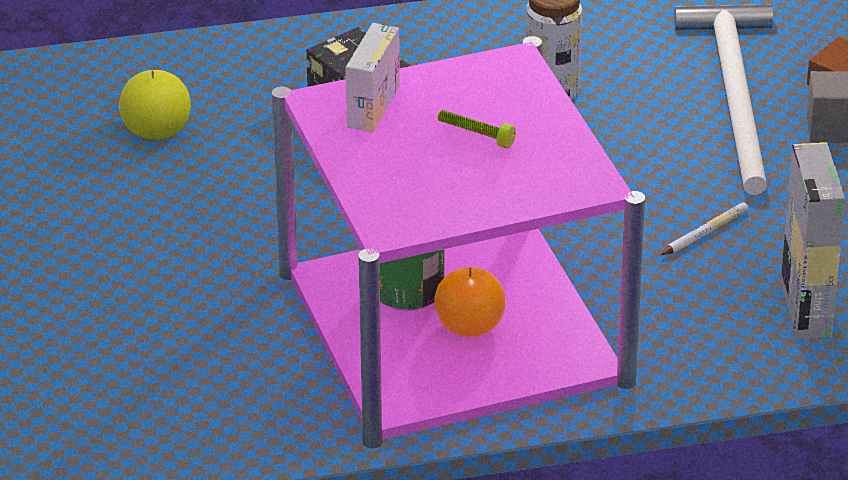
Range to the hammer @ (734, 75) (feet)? 11.4 feet
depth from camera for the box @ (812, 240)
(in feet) 10.1 feet
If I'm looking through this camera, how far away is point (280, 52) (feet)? 11.6 feet
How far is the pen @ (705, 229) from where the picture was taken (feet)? 10.7 feet
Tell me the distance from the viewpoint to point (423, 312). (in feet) 10.4 feet
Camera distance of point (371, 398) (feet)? 9.8 feet
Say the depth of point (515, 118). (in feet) 10.0 feet
